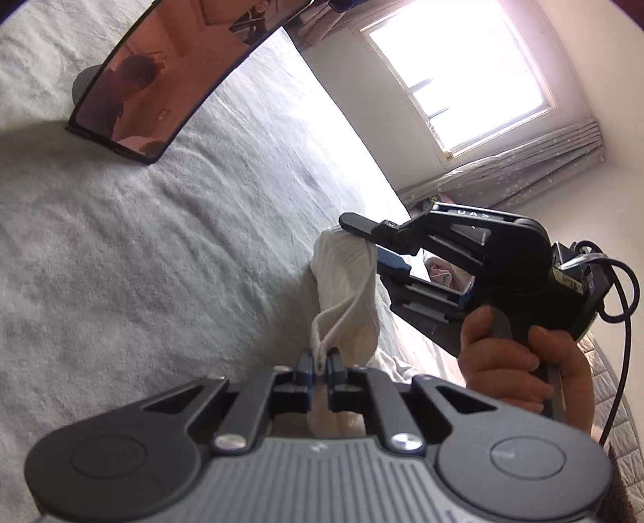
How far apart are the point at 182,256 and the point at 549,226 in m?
2.592

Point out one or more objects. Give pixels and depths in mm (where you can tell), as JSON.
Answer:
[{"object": "white garment", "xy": [346, 290]}, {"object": "phone", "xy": [161, 77], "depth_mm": 136}, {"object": "grey bedspread", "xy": [161, 262], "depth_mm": 161}, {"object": "black cable", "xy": [628, 341]}, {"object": "bright window", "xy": [459, 77]}, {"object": "pale curtain", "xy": [523, 173], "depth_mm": 2148}]

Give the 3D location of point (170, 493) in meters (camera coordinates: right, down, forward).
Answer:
(-0.028, 0.040, 0.042)

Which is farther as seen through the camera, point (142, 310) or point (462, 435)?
point (142, 310)

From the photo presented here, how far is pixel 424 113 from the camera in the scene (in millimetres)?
2202

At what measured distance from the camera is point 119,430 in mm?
56

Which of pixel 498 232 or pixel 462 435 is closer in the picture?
pixel 462 435

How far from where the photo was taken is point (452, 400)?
80mm

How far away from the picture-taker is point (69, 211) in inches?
4.41

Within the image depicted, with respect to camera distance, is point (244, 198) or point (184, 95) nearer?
point (184, 95)

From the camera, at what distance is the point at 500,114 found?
2.104 metres

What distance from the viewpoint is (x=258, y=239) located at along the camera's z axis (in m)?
0.264

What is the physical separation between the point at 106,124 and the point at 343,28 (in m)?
2.640

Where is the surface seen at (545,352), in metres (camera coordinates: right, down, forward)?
(0.138, 0.042, 0.140)

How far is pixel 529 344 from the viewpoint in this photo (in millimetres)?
147

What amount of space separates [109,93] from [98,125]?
22mm

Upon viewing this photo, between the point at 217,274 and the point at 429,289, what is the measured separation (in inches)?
6.28

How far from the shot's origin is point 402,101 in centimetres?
213.0
